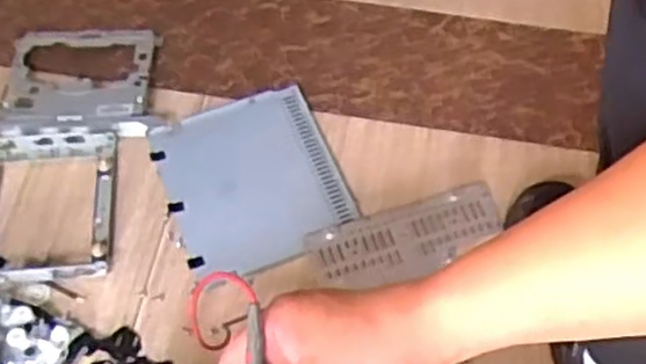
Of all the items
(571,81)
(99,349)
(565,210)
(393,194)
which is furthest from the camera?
(571,81)

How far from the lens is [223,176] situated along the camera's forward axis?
73.2cm

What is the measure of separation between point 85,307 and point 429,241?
307 mm

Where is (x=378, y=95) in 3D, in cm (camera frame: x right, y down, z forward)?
(5.6, -8.7, 78.6)

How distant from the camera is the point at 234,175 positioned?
2.407 ft

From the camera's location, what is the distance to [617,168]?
0.353m

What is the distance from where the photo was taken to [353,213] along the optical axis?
0.719 metres

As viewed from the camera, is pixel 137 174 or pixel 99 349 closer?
pixel 99 349

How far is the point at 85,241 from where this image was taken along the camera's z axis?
2.295 ft

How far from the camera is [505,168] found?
0.747 meters

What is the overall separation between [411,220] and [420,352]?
33.7cm

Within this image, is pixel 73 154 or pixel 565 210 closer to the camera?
pixel 565 210

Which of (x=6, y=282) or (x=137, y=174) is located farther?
(x=137, y=174)

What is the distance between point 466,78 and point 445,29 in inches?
2.65

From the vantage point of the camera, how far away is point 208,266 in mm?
697

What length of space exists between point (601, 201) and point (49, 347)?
479 millimetres

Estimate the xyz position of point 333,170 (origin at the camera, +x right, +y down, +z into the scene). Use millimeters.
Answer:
(10, -10, 738)

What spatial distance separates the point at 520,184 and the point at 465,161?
0.055 m

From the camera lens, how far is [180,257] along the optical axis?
700 mm

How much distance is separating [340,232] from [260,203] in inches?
3.22

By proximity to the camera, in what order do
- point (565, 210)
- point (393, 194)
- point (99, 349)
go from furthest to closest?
point (393, 194) > point (99, 349) > point (565, 210)

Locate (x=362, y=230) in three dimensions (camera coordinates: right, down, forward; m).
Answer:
(0.036, 0.043, 0.705)

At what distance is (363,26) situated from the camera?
0.836m
